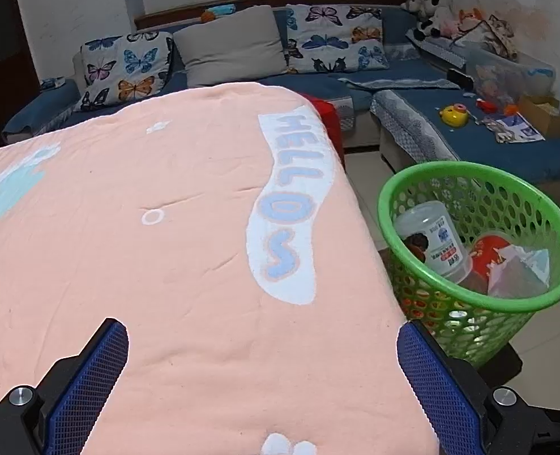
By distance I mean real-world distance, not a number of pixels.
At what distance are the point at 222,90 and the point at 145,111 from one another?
0.155 m

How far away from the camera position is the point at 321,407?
0.195m

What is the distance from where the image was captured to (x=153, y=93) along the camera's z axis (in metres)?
1.709

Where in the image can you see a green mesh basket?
(548, 291)

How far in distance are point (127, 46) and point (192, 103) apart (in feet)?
4.936

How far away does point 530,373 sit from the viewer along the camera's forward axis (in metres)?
0.755

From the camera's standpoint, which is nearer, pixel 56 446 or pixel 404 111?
pixel 56 446

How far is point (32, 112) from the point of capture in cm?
135.2

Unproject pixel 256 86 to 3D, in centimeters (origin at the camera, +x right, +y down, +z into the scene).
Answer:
(-4.3, -26.9, 62.5)

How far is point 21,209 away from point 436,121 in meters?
1.317

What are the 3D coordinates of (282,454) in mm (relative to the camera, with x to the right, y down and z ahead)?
(3, 132, 172)

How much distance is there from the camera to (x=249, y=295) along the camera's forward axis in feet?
0.883

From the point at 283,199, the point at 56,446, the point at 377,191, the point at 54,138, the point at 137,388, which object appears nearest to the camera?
the point at 56,446

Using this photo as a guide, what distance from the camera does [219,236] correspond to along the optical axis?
0.325 m

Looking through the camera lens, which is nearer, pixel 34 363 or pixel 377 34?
pixel 34 363

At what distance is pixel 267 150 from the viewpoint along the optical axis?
450mm

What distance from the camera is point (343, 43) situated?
5.860 feet

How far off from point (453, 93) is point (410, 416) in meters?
1.633

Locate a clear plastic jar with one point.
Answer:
(432, 243)
